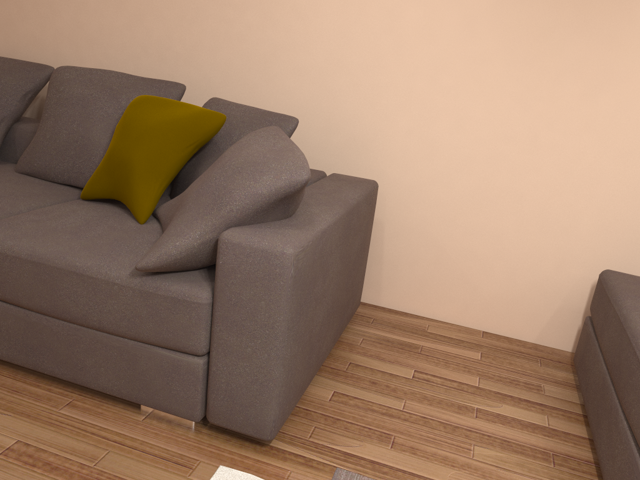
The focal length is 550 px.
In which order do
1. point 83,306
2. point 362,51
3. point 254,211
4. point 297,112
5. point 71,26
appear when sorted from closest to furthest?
point 254,211 → point 83,306 → point 362,51 → point 297,112 → point 71,26

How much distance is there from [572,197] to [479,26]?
94 cm

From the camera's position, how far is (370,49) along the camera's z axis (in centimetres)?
282

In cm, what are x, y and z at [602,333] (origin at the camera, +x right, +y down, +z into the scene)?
(115, 38, 226)

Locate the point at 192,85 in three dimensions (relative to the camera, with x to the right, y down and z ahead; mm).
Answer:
(-726, -883, 3165)

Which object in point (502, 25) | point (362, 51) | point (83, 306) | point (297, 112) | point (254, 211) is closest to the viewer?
point (254, 211)

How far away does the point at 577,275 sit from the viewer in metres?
2.80

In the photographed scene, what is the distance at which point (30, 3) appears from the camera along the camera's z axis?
3345mm

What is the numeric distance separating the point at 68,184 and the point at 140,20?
43.2 inches

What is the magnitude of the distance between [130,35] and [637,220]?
9.45 ft

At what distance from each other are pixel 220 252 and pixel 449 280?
1.65 m

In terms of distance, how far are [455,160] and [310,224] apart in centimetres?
124

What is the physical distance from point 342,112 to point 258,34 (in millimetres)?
620

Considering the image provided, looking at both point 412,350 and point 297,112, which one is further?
point 297,112

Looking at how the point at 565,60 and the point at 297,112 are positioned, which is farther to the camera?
the point at 297,112

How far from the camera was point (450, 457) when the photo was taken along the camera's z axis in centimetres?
199

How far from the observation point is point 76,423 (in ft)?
6.30

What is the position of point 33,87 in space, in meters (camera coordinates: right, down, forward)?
(-1.56, -0.83, 3.03)

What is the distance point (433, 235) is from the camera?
2.97m

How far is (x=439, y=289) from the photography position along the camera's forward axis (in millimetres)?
3035

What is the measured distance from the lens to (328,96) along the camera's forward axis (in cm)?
294

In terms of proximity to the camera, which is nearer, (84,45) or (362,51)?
(362,51)

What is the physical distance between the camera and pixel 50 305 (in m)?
1.96
